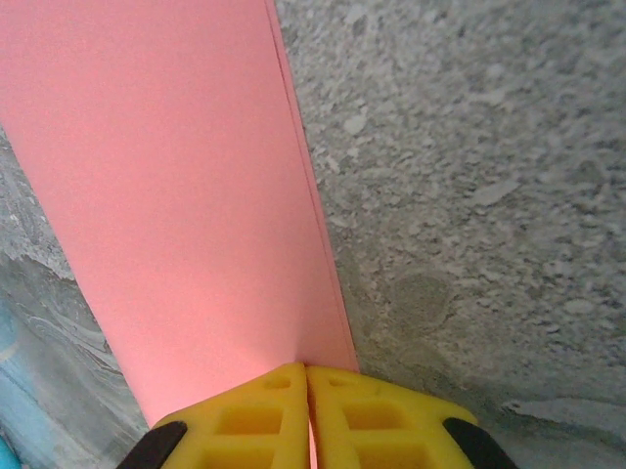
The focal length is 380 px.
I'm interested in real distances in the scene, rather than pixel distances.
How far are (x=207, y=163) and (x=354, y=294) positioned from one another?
4.0 cm

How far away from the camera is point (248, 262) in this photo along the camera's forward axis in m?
0.09

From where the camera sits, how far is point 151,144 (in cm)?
8.5

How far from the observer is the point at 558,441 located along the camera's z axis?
0.07m

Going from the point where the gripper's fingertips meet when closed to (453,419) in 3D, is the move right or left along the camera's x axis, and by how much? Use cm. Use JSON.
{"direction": "right", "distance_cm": 2.2}

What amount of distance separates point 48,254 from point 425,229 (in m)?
0.14

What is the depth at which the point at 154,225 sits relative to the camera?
96mm

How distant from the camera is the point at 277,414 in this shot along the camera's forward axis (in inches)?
2.78

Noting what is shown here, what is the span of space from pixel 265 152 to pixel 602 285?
5.7 cm

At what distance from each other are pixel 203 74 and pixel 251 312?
53 mm

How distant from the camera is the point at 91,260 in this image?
0.12m

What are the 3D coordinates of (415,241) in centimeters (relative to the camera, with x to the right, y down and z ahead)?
(1.7, 0.1, 6.3)

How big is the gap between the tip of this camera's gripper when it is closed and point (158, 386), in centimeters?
7.2

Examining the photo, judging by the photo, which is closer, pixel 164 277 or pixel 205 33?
pixel 205 33

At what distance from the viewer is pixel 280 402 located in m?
0.07

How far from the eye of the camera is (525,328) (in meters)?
0.06

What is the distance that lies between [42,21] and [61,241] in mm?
70

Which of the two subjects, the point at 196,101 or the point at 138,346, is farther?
the point at 138,346

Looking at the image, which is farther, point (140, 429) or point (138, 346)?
point (140, 429)

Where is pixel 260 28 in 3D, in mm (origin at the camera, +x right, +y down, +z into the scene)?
(-9, -33, 61)

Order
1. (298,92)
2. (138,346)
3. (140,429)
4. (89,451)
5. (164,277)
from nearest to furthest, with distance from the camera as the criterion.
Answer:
(298,92) → (164,277) → (138,346) → (140,429) → (89,451)

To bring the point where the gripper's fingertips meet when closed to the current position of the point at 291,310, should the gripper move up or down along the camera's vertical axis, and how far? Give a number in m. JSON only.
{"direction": "up", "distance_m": 0.019}

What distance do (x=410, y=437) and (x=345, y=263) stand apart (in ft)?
0.10

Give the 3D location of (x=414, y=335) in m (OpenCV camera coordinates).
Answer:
(0.019, 0.019, 0.071)

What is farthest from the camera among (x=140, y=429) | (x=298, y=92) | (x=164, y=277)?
(x=140, y=429)

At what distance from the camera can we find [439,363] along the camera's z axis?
7.1cm

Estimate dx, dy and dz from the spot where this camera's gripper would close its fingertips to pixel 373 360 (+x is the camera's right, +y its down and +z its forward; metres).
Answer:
(0.011, -0.009, -0.014)
